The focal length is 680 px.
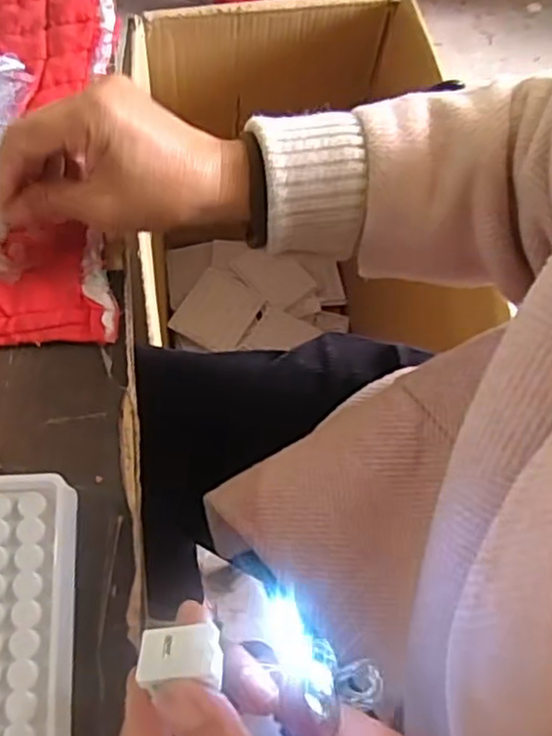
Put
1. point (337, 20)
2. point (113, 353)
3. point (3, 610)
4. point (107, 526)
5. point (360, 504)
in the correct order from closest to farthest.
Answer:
point (3, 610)
point (107, 526)
point (113, 353)
point (360, 504)
point (337, 20)

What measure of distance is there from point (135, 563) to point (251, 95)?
74.2cm

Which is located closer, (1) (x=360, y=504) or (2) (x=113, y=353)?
(2) (x=113, y=353)

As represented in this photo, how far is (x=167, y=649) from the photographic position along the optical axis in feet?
0.749

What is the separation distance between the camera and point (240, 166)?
0.352 metres

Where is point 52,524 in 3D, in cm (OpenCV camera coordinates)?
(-10.2, 7.0, 29.7)

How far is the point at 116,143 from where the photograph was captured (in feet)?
1.072

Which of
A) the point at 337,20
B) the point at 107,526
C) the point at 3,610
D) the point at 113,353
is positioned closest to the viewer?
the point at 3,610

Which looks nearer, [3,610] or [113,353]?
[3,610]

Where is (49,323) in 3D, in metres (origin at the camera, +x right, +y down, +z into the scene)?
(-0.126, -0.024, 0.361)

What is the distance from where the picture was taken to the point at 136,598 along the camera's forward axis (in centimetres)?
31.5

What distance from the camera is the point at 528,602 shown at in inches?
8.64

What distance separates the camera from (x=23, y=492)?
301 millimetres

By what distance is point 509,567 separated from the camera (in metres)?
0.229

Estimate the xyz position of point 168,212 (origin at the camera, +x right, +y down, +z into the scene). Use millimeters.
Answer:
(-58, -81, 352)

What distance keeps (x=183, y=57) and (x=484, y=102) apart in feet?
1.813

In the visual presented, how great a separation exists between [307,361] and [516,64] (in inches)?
50.26

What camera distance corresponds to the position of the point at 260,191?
0.369m

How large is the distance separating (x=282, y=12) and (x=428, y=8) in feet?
2.855

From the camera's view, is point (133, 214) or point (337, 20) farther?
point (337, 20)

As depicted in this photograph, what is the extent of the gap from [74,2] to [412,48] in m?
0.540

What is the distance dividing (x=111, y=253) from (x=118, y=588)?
0.185m

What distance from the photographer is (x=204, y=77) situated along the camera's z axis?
2.837ft
